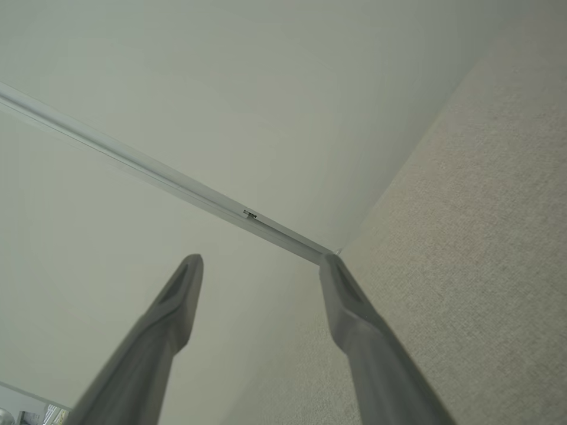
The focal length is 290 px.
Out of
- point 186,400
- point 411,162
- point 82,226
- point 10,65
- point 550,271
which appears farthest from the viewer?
point 186,400

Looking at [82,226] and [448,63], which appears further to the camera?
[82,226]

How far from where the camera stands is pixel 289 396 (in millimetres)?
360

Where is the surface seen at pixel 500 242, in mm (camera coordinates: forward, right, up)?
(224, 159, -22)

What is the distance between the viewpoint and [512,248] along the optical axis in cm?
21.4

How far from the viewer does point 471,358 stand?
19.5 centimetres

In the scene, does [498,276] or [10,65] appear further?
[10,65]

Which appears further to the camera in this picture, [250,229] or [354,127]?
[250,229]

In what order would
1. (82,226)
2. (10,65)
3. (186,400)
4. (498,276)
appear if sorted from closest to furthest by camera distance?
(498,276), (10,65), (82,226), (186,400)

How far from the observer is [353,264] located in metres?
0.404

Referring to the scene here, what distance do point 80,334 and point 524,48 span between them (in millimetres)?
1184

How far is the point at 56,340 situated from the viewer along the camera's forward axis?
2.774ft

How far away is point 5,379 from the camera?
2.920 feet

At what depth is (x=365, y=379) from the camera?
0.070 metres

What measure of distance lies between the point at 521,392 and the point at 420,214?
19.6 cm

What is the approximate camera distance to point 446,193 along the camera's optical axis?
1.019 feet

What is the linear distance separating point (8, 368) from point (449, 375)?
53.23 inches

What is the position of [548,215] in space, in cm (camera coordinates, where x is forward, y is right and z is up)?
(20.5, 17.7, -0.2)

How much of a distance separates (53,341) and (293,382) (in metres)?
0.928

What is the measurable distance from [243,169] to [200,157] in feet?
0.341

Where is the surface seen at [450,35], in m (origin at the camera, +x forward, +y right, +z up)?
(0.620, 0.329, 0.350)

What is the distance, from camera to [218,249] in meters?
0.779

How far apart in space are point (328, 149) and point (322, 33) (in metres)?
0.227
